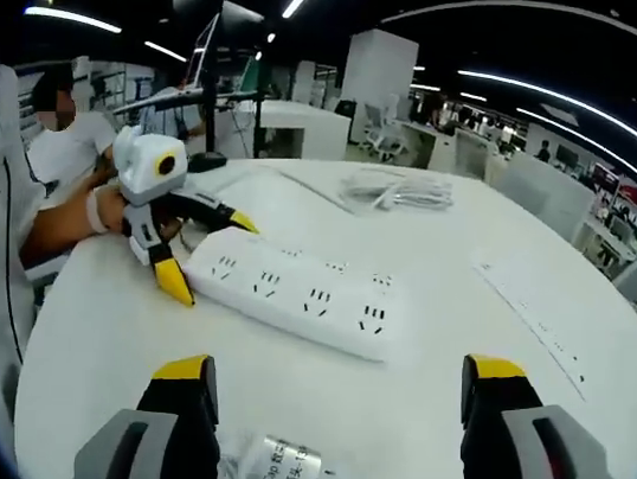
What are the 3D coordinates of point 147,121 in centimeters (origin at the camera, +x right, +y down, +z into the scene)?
(-76.5, -52.7, 82.6)

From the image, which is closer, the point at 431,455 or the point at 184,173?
the point at 431,455

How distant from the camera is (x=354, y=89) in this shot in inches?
157.97

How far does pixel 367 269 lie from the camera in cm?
29.0

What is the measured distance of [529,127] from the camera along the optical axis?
125.43 inches

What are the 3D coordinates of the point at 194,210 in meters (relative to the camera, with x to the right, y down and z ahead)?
(-0.153, -0.037, 0.281)

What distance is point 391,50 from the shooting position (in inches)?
137.99

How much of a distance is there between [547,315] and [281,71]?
563.7 cm

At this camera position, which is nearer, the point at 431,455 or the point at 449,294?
the point at 431,455

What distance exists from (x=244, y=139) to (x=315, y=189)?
1681 millimetres

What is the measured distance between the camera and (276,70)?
4345 millimetres

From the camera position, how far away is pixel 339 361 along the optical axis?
0.610ft

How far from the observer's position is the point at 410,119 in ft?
12.713

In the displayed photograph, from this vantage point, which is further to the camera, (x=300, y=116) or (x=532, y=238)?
(x=300, y=116)

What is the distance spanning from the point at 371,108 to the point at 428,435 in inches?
168.96

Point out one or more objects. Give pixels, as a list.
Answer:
- charger (283, 473)

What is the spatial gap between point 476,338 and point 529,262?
30.9cm

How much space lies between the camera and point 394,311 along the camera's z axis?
203 mm
